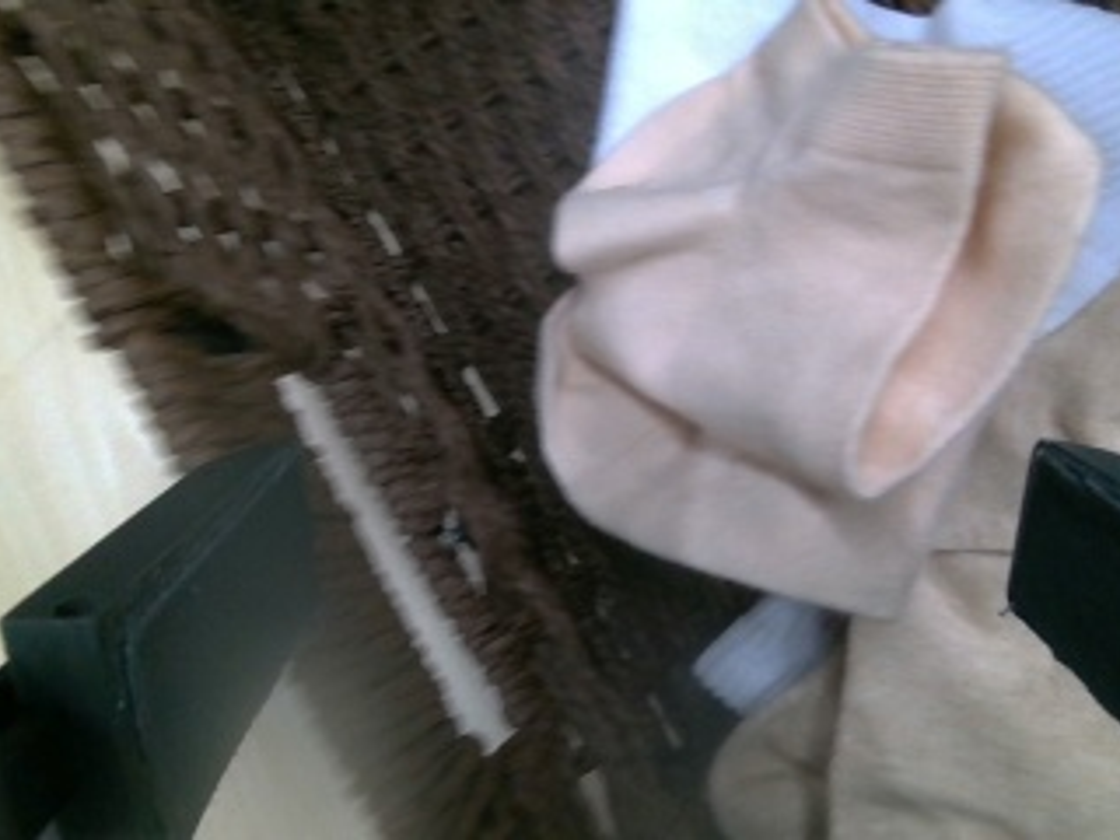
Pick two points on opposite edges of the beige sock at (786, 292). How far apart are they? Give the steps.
Actual size: about 10.5 cm
Edge pixels: (657, 551), (909, 47)
Size in pixels = sqrt((909 - 657)^2 + (551 - 47)^2) = 563 px
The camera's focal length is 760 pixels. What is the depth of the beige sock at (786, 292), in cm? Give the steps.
Distance = focal length * actual size / size in pixels = 760 * 10.5 / 563 = 14.2 cm
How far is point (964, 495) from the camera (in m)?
0.164
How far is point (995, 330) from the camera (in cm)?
13.2
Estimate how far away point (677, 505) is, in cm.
16.6
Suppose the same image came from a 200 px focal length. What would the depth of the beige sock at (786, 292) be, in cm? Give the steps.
Distance = focal length * actual size / size in pixels = 200 * 10.5 / 563 = 3.7 cm
